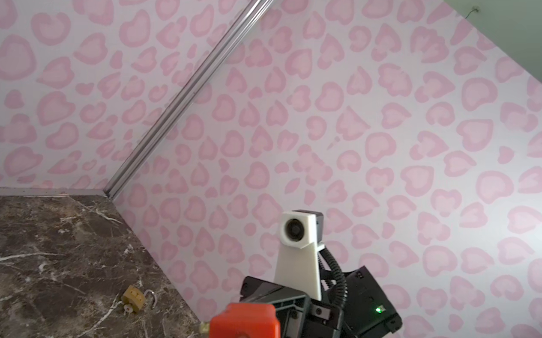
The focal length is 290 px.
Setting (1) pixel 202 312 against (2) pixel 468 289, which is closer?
(2) pixel 468 289

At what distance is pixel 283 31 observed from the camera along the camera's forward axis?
31.52 inches

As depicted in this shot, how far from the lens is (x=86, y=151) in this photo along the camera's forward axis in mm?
673

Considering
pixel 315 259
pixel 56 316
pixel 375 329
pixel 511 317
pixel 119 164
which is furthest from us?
pixel 119 164

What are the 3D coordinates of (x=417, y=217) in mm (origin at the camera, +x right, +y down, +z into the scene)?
(349, 113, 727)

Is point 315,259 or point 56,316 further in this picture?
point 56,316

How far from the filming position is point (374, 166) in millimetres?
751

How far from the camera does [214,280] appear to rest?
31.22 inches

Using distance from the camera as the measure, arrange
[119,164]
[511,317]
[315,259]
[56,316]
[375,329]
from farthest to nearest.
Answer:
1. [119,164]
2. [511,317]
3. [56,316]
4. [375,329]
5. [315,259]

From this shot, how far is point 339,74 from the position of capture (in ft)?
2.542

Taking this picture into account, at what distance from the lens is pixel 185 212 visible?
0.823 meters

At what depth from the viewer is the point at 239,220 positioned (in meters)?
0.796

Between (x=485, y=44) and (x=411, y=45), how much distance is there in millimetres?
148

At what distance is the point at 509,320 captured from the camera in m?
0.671

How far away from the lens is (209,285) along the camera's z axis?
2.605 feet

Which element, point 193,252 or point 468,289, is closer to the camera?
point 468,289

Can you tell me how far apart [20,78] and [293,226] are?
507 mm

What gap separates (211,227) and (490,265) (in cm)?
68.0

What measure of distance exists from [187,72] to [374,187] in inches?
22.02

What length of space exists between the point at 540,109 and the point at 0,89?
1.046 meters

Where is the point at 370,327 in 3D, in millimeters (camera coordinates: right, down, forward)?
(111, 168, 321)

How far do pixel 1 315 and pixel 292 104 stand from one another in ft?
2.338

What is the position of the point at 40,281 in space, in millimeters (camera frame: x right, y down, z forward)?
(-403, 183, 445)
